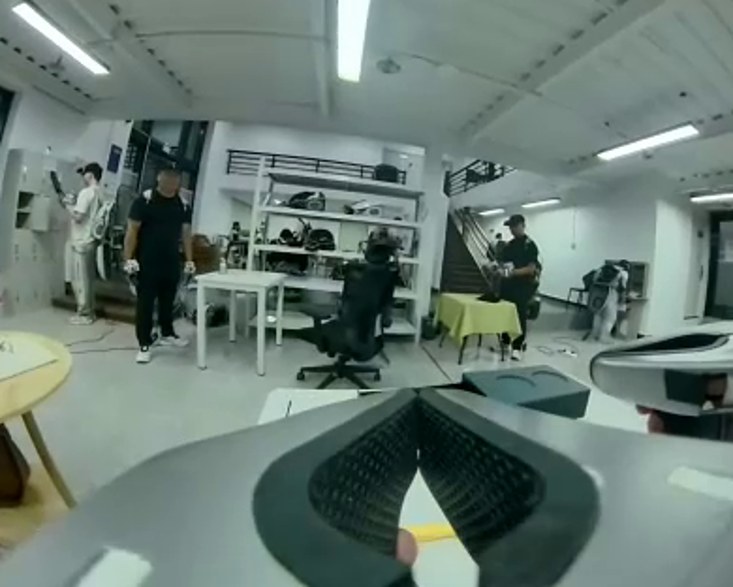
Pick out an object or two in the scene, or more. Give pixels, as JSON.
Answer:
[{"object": "screwdriver", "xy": [429, 535]}]

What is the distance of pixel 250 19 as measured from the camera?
1.694m

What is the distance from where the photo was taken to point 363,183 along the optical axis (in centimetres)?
300.3

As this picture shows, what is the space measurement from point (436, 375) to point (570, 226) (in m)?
4.788

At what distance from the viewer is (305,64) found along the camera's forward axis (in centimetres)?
236.1

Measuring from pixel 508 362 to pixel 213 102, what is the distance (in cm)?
499.7

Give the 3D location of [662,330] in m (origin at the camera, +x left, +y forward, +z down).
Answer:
(-5.009, 3.336, 0.841)

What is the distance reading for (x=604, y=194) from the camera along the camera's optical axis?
3.988 m

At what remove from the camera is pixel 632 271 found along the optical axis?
3.520 meters

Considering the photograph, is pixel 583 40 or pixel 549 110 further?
pixel 549 110

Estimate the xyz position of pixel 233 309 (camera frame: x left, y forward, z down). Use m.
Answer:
(1.394, 2.958, 0.186)

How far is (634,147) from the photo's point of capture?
1.954m

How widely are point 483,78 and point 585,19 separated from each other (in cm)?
104.9

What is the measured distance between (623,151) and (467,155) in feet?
6.851

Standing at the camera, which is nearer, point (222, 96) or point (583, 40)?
point (583, 40)

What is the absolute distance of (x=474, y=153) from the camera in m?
3.582

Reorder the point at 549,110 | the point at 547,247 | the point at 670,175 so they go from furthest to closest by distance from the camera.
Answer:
the point at 547,247 > the point at 670,175 > the point at 549,110

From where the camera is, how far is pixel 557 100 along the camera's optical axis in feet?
7.076
